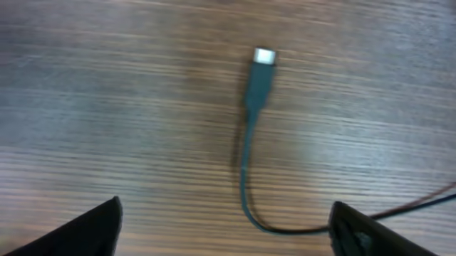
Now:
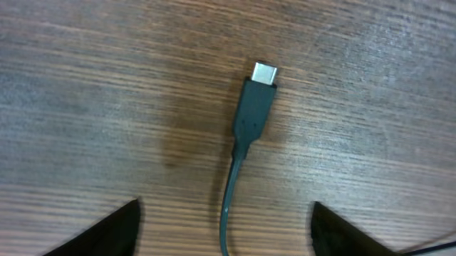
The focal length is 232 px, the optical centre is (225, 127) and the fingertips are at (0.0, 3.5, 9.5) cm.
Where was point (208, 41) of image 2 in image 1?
[221, 36]
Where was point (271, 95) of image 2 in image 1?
[272, 72]
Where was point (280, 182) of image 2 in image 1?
[288, 144]
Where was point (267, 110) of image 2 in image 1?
[269, 84]
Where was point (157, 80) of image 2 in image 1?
[185, 67]
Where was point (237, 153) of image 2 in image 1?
[249, 121]
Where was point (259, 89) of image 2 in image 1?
[262, 69]
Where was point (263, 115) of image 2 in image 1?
[266, 88]
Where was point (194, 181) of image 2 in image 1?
[218, 146]
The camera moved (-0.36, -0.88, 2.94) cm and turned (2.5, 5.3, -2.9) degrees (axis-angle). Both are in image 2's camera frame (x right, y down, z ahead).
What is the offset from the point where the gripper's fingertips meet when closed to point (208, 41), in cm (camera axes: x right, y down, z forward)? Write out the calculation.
In image 1: (221, 36)
Lens distortion: small
Corrected for the turn = (221, 36) rotated by (-2.5, -5.3, 2.9) degrees = (204, 46)
Parallax in y = 46 - 41 = 5 px, too small to triangulate
Depth by eye: about 7.8 cm
Right of the camera = (x - centre x) * depth / focal length = (208 - 225) * 7.8 / 232 = -0.6 cm
Down from the camera = (y - centre y) * depth / focal length = (41 - 127) * 7.8 / 232 = -2.9 cm
Offset = (right, down, depth) - fingertips = (-0.6, -2.9, 7.8) - (0.0, 3.5, 9.5) = (-0.6, -6.4, -1.7) cm
Between the fingers? no
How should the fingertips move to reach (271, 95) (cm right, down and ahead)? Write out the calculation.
In image 1: (272, 72)
Lens distortion: small
Corrected for the turn = (272, 72) rotated by (-2.5, -5.3, 2.9) degrees = (252, 85)
Parallax in x = 252 - 271 = -19 px
Pixels from centre = 252 - 225 = 27 px
Depth = (focal length * move right - pixels from centre * move ahead) / parallax = (232 * (-0.36) - 27 * 2.94) / (-19) = (-83.52 - 79.38) / (-19) = -162.9 / (-19) = 8.6 cm
Right of the camera = (x - centre x) * depth / focal length = (271 - 225) * 8.6 / 232 = 1.7 cm
Down from the camera = (y - centre y) * depth / focal length = (95 - 127) * 8.6 / 232 = -1.2 cm
Offset = (right, down, depth) - fingertips = (1.7, -1.2, 8.6) - (0.0, 3.5, 9.5) = (1.7, -4.7, -0.9) cm
Between the fingers? no
